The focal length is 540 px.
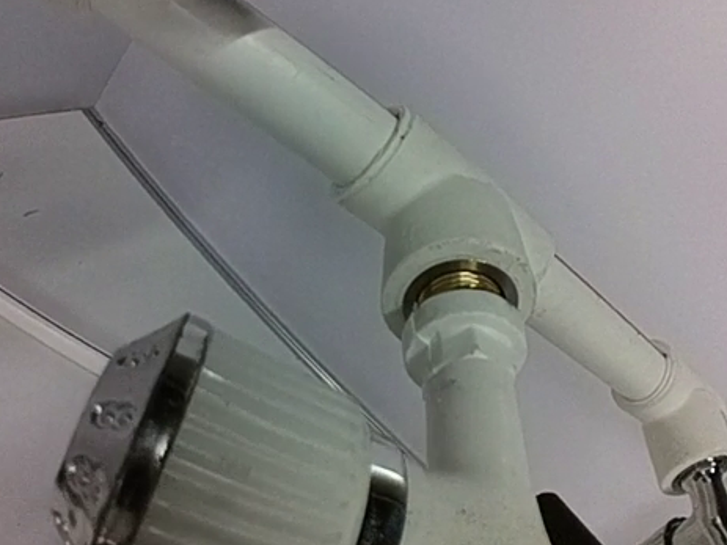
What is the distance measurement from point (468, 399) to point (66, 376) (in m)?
0.454

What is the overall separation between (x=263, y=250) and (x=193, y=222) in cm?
11.2

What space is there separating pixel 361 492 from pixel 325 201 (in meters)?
0.607

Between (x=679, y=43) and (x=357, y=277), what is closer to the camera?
(x=679, y=43)

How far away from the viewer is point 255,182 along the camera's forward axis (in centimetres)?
68.4

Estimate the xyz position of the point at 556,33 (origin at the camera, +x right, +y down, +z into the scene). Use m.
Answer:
(0.207, -0.256, 0.517)

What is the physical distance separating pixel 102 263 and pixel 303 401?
0.568 metres

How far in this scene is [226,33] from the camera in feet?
0.401

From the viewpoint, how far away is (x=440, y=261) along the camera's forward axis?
0.123 metres

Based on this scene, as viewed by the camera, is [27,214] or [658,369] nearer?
[658,369]

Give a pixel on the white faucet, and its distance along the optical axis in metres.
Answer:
[476, 404], 0.096 metres

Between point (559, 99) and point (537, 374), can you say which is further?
point (537, 374)

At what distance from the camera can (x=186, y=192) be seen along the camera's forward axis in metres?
0.721

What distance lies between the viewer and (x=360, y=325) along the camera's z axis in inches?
27.50

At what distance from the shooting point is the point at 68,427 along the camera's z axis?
40.7cm

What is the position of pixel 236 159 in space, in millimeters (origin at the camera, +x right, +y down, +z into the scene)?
(-166, -146, 682)

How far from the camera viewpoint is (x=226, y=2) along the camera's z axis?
0.404 ft

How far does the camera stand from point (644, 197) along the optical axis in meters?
0.540
